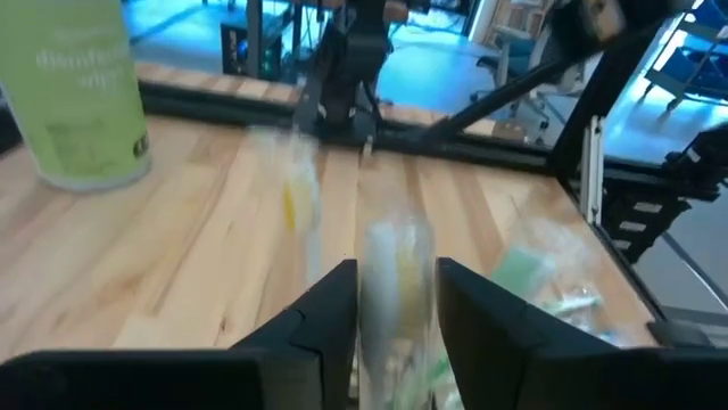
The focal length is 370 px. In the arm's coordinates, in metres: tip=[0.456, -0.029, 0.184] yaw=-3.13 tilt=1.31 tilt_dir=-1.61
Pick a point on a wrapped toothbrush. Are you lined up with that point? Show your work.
Wrapped toothbrush: at (397, 256)
Going straight down, the gripper lands at: (400, 272)
Error right in the picture ~ -0.003 m
Error up in the picture ~ -0.006 m, after correcting for the viewing angle (in raw pixels, the point is above the landing spot)
Picture right, in the arm's axes = (cos(yaw), sin(yaw)) = (cos(-3.13), sin(-3.13)) = (-1.000, -0.012)
Picture up, in the arm's axes = (-sin(yaw), cos(yaw)) = (0.012, -1.000)
Move = error right * picture right + error up * picture up = -0.003 * (-1.000, -0.012) + (-0.006) * (0.012, -1.000) = (0.003, 0.006) m
New position = tip + move = (0.456, -0.029) + (0.003, 0.006) = (0.459, -0.023) m
Length of the move = sqrt(0.003**2 + 0.006**2) = 0.007 m
Lined up (within 0.02 m)? 0.007 < 0.02, so yes
